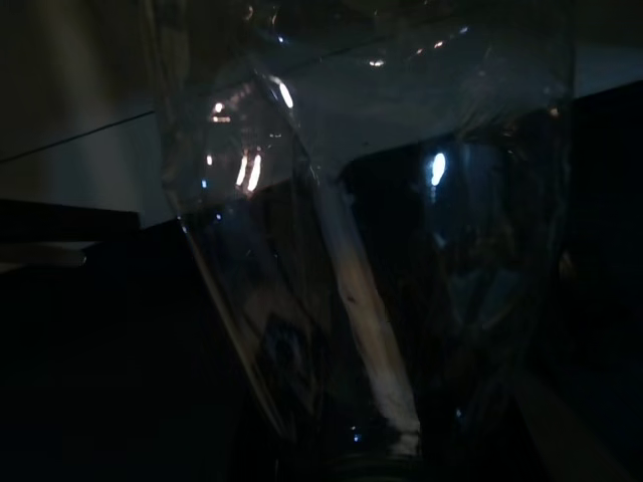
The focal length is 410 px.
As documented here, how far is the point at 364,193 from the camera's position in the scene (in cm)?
19.0

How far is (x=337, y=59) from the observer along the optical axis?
0.187m

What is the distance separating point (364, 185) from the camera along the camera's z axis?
19.1 centimetres
